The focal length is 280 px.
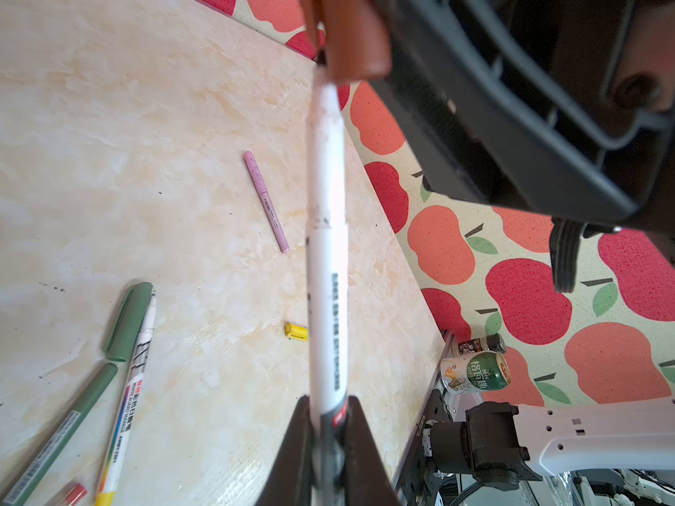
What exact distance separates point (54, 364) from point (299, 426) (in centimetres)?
20.5

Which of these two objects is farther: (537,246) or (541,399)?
(541,399)

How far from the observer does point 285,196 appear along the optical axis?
1.374ft

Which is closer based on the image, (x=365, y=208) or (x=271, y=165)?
(x=271, y=165)

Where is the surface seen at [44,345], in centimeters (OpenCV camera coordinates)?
(-19.3, 5.7, 18.0)

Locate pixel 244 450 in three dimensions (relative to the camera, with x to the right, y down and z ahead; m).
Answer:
(-0.084, 0.164, 0.253)

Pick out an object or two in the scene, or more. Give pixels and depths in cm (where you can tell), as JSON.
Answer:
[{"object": "brown cap", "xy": [355, 43]}, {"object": "white pen", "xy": [325, 271], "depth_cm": 6.8}]

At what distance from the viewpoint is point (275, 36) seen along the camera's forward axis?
60.7 cm

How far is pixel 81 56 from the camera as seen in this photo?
25.9 cm

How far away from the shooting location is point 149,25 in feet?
1.09

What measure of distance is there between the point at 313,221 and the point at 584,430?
0.44 meters

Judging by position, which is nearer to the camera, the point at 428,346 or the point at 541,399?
the point at 428,346

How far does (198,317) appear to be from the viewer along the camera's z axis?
0.858 feet

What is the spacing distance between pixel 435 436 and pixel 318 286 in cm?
47.8

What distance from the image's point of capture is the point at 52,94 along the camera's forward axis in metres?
0.23

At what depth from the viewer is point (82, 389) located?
0.612 feet

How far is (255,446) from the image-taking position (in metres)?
0.26

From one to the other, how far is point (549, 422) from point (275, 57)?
0.69 m
